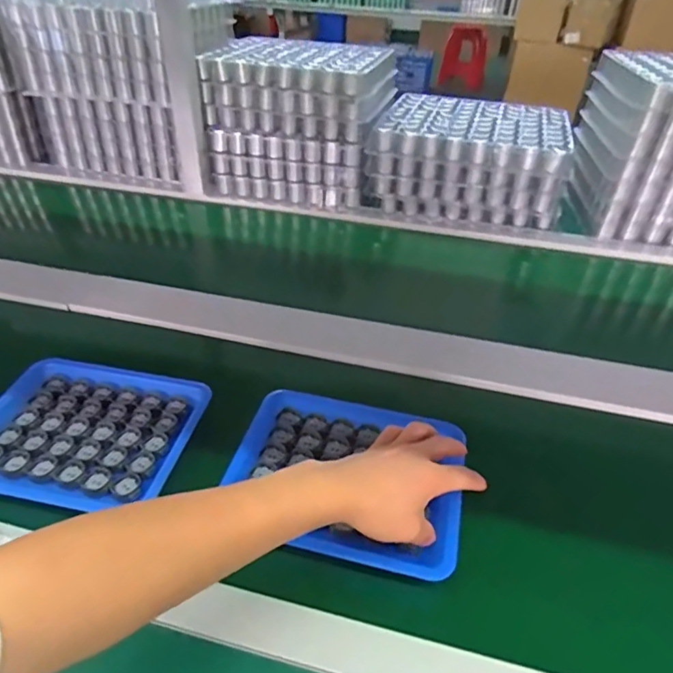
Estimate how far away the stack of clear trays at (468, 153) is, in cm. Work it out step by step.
Edge pixels: (364, 150), (570, 171)
Real size ≈ 38.3 cm
Size in pixels = √((570 - 364)² + (171 - 150)²) = 207 px
Focal length ≈ 520 px
Distance = focal length × real size / size in pixels = 520 × 38.3 / 207 = 96.2 cm
